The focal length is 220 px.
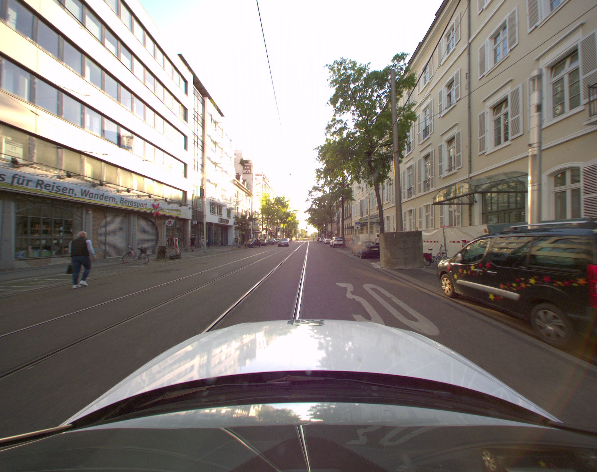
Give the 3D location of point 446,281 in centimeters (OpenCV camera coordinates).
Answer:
(389, 126, 605)

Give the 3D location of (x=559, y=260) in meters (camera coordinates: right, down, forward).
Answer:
(3.70, 0.37, 3.21)

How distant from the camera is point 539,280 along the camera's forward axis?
347 cm

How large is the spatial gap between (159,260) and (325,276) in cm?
1223

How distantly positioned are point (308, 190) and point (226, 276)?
41.3 m

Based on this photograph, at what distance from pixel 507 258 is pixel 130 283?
10.3 meters

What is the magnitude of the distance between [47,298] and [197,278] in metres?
3.65

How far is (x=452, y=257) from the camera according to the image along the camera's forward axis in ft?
19.3

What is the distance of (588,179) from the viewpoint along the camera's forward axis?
23.7 ft

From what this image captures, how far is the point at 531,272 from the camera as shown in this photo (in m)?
3.59

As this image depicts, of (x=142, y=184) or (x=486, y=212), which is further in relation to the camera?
(x=142, y=184)

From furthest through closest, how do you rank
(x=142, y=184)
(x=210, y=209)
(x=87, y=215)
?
(x=210, y=209), (x=142, y=184), (x=87, y=215)

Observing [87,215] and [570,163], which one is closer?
[570,163]

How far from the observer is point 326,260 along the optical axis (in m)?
14.7

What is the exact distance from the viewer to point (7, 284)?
25.4 ft

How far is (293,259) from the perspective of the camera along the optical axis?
1504cm

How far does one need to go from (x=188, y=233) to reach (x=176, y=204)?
12.7 feet

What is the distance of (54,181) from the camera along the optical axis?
472 inches

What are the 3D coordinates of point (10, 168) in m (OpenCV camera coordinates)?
(-13.31, -2.95, 10.16)

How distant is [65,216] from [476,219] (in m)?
23.5

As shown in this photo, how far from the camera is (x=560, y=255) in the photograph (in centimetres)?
327

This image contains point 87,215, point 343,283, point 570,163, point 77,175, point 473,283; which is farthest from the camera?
point 87,215

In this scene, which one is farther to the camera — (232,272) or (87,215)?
(87,215)
